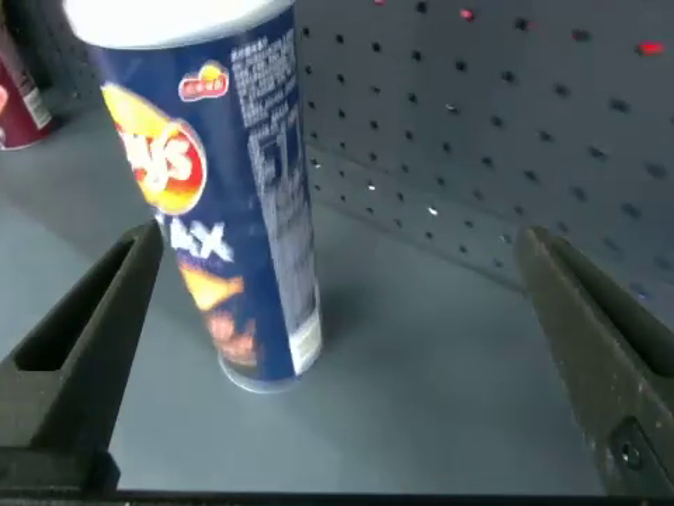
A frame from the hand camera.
Q1. what's the real distance point x=343, y=151 to point x=486, y=338
Use centimeters.
A1. 16

Q2. How much distance lies between point x=438, y=468 and point x=558, y=96, point to point, in centimeters?
A2. 20

Q3. Guess how far point x=558, y=96 is from the lens. Use centimeters.
A3. 24

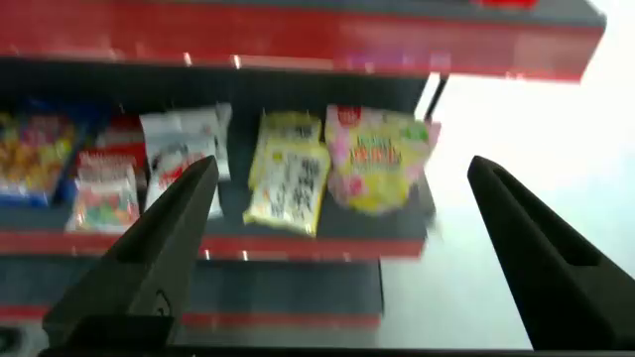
Q4. what's the real distance point x=399, y=310 to point x=616, y=141
Use centimeters.
A4. 136

Q5. How much distance lies between point x=229, y=235 and point x=297, y=121, point to point, in centimeters?
A5. 29

Q6. Guess how far point x=229, y=235 is from the lens. Use centimeters.
A6. 58

